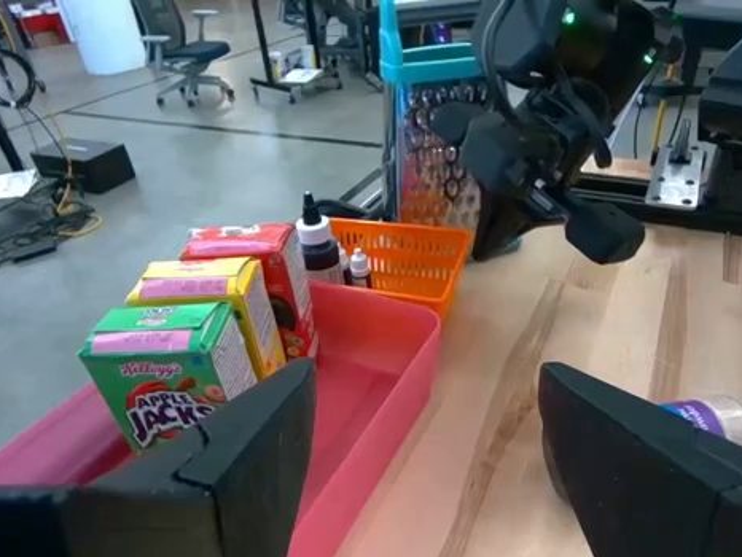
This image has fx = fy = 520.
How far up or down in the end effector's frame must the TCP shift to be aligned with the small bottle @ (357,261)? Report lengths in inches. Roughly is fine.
down: 3 inches
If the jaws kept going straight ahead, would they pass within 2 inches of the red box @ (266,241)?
nope
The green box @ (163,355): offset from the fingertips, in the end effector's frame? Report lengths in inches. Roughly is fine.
left: 5 inches, down: 3 inches, forward: 6 inches
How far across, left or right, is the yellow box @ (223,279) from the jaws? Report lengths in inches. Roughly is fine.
left: 4 inches
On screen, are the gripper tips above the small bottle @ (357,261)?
nope
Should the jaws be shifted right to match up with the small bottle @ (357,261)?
nope
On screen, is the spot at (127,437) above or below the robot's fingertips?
below
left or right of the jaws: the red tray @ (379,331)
left
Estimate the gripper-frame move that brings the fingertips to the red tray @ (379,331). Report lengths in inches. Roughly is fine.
left: 1 inch, down: 4 inches, forward: 10 inches
